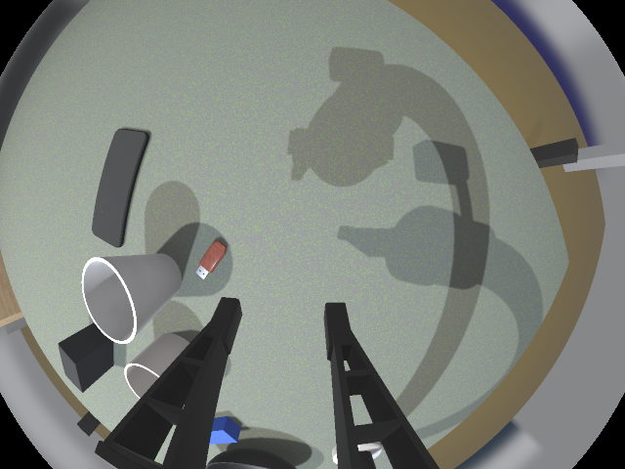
<question>Let me check the distance from the cup near (x=142, y=288) to the mug near (x=153, y=362). Use centimetres. Spell it out.</question>
<answer>ten centimetres</answer>
<question>the cup near (x=142, y=288) vs the box near (x=100, y=349), which is further away</question>
<answer>the box</answer>
<question>Tell me the distance from the viewpoint to the USB stick near (x=211, y=259). Use centimetres. Spell it out.</question>
<answer>twenty-one centimetres</answer>
